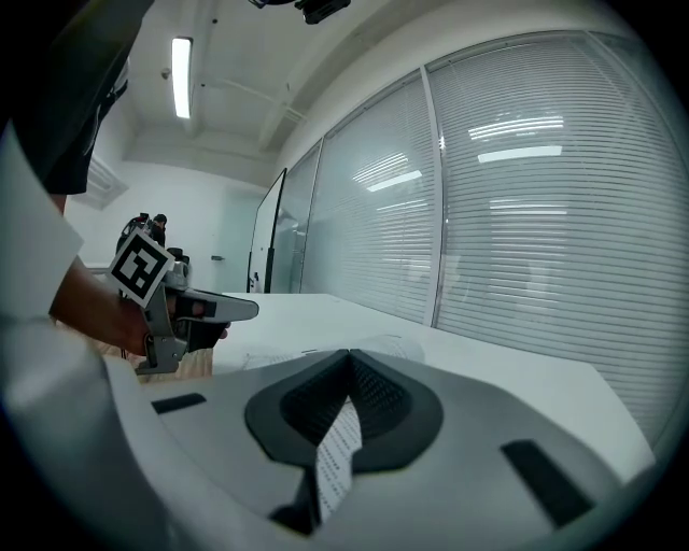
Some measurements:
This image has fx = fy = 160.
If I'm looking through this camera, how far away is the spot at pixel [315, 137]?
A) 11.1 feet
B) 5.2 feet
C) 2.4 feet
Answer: B) 5.2 feet
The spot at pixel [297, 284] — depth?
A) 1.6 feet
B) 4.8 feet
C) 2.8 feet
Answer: B) 4.8 feet
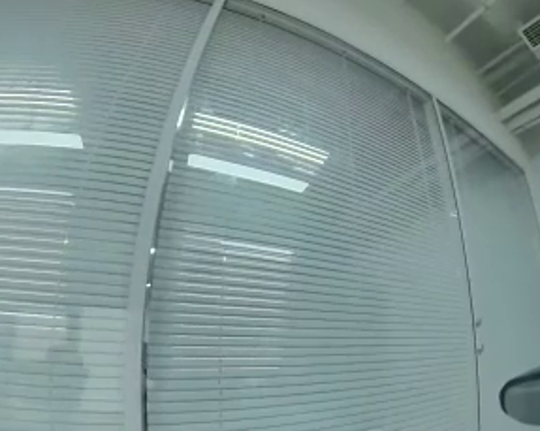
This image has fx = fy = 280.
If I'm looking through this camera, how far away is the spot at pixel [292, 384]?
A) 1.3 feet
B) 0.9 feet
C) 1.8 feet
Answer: C) 1.8 feet
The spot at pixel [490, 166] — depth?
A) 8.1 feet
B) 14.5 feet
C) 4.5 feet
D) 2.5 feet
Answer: C) 4.5 feet
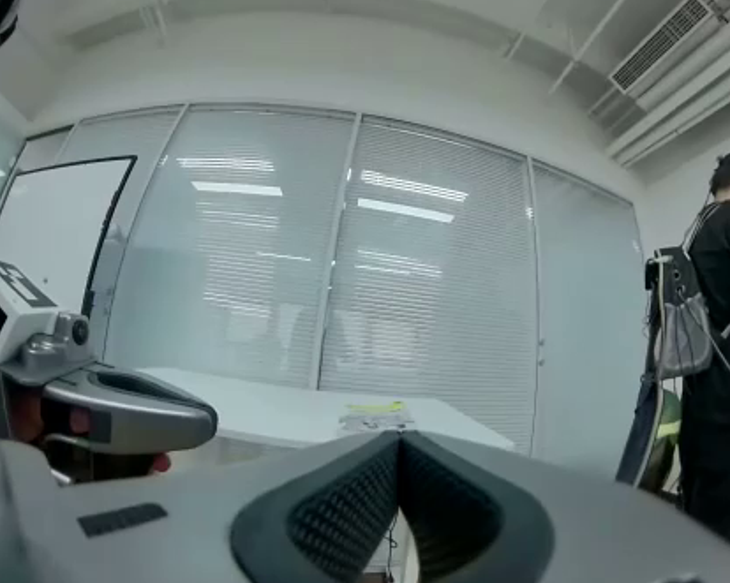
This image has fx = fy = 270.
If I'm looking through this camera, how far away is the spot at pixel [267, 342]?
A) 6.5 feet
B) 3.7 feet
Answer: B) 3.7 feet
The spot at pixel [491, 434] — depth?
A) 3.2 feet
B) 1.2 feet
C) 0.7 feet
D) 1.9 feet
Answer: D) 1.9 feet
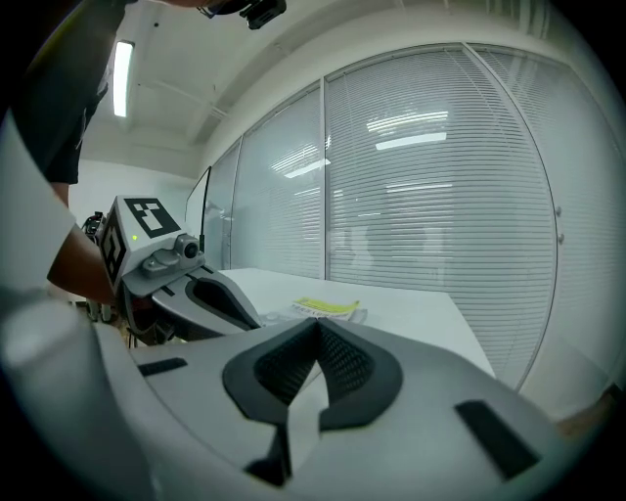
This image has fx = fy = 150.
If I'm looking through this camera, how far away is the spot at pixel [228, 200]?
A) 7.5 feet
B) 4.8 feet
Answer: B) 4.8 feet
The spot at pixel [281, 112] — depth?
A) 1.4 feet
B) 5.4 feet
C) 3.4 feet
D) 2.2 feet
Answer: C) 3.4 feet
